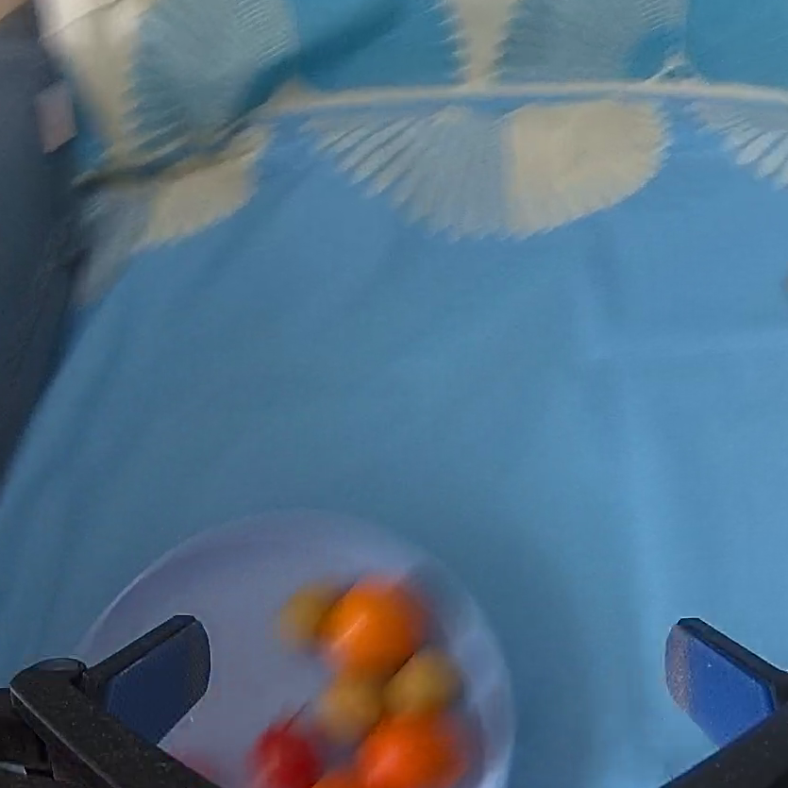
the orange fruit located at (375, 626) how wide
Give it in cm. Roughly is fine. 4 cm
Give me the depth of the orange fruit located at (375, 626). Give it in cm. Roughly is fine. 27 cm
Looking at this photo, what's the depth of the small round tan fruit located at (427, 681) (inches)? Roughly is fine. 11 in
